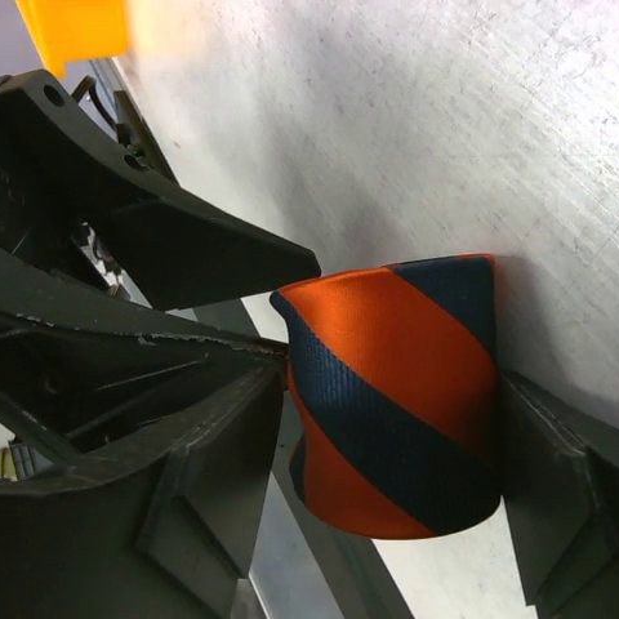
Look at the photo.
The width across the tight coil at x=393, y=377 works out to 51 mm.
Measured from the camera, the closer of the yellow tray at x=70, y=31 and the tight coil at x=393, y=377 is the tight coil.
